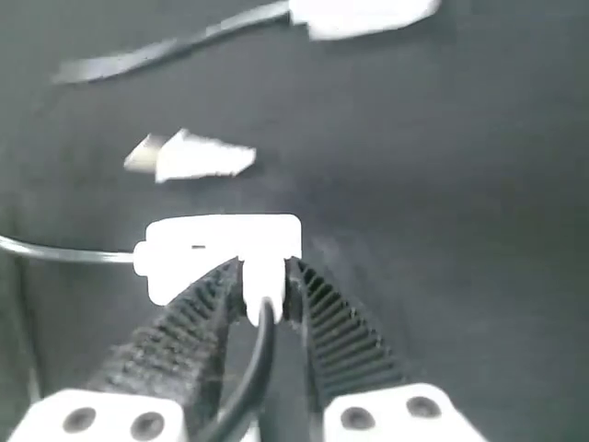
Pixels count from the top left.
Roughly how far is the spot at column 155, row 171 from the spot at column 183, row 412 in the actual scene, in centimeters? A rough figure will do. 16 centimeters
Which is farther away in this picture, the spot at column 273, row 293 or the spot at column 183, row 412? the spot at column 273, row 293
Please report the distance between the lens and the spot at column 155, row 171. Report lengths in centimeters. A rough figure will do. 21 centimeters
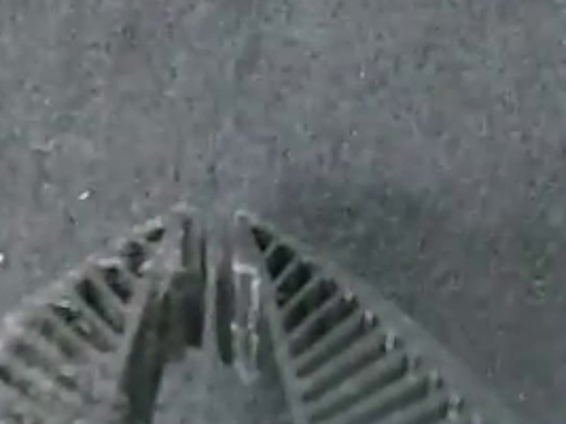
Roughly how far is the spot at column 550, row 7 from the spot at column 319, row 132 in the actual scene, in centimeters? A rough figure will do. 4 centimeters
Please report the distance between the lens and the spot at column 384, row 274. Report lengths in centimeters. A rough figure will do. 14 centimeters
